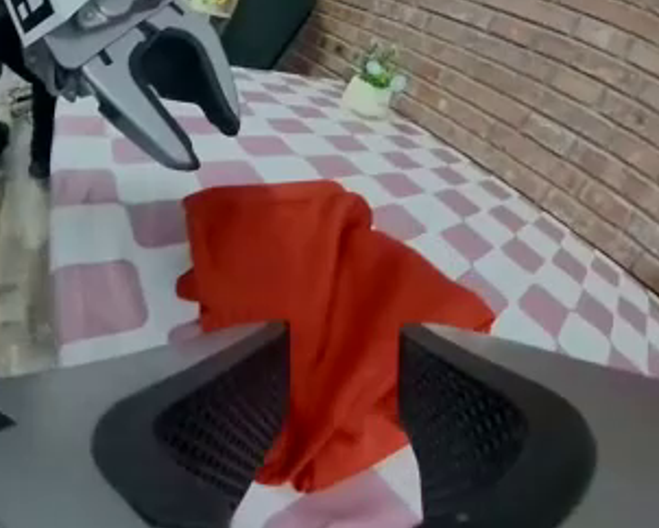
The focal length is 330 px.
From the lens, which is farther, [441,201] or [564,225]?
[564,225]

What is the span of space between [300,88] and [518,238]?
609mm

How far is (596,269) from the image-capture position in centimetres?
51.7

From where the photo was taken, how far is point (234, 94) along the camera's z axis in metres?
0.23

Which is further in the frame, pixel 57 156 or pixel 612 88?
pixel 612 88

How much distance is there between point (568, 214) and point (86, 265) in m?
0.81

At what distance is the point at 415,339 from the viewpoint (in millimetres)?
108

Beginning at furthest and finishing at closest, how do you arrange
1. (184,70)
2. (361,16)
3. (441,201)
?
(361,16)
(441,201)
(184,70)

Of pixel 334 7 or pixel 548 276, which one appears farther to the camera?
pixel 334 7

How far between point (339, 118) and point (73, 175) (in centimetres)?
53.0

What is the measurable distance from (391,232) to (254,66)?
3.207 ft

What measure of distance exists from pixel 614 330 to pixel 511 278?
18.2 cm

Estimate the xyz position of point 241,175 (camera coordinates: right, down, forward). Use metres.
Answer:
(-0.112, -0.107, 0.395)

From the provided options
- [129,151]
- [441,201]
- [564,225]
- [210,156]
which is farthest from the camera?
[564,225]

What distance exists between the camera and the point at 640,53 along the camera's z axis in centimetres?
39.2

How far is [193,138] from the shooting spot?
0.42 metres

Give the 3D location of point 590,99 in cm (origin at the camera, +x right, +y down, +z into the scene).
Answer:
(53.8, -30.0, 49.8)

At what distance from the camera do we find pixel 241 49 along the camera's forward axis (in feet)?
3.52

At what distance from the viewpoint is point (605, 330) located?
1.284 ft

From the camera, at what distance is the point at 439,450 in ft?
0.32

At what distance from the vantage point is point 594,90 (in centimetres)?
48.5

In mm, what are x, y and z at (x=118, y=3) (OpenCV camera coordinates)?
(-133, -147, 137)

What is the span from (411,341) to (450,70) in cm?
82.7
